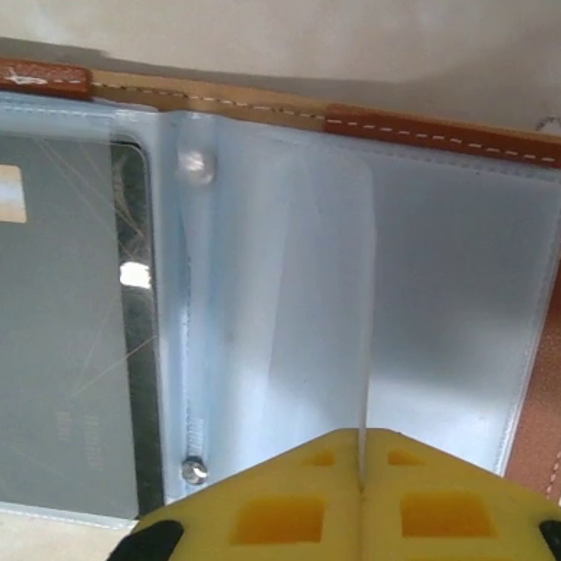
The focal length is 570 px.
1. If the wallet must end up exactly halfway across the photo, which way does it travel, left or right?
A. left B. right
B. right
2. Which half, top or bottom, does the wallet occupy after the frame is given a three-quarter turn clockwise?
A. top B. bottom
B. bottom
